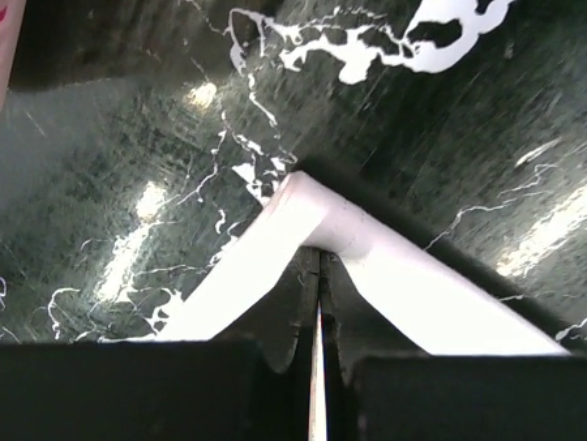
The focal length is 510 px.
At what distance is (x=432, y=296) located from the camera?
0.476 ft

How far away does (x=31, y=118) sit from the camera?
153 mm

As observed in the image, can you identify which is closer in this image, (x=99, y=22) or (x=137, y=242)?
(x=99, y=22)

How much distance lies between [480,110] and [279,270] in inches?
2.84

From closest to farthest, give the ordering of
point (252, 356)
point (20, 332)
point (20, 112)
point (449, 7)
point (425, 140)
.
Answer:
point (252, 356) → point (449, 7) → point (425, 140) → point (20, 112) → point (20, 332)

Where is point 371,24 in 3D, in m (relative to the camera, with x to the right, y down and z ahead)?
(0.017, -0.044, 0.111)

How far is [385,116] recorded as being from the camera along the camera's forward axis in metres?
0.123

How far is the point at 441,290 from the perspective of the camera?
5.66 inches

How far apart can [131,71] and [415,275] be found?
0.095 meters

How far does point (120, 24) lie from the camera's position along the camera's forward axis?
0.127m

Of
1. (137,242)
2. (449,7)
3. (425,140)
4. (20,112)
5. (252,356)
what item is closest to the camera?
(252,356)

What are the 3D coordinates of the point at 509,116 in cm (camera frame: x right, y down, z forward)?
(5.1, -2.4, 11.5)

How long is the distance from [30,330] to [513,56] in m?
0.216

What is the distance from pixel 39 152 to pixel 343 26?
0.104 m

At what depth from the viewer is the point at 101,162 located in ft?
0.513

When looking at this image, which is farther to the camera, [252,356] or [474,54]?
[474,54]

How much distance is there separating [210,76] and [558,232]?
10.0 cm

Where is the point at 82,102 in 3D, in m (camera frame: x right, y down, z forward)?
(-0.059, -0.033, 0.144)

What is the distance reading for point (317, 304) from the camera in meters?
0.105

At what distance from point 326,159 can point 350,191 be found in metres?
0.011

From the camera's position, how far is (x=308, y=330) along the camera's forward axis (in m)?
0.090

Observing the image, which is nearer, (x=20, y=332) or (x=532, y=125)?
(x=532, y=125)

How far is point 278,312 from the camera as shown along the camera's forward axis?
3.80 inches
